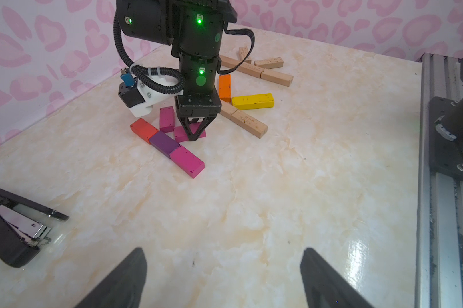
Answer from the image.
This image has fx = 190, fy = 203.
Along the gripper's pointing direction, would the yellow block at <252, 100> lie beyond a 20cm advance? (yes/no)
yes
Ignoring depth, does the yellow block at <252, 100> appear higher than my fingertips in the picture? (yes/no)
yes
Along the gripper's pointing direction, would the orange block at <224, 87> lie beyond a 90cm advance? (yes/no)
no
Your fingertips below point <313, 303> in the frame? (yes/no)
no
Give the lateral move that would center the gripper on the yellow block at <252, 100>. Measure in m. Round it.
right: 0.07m
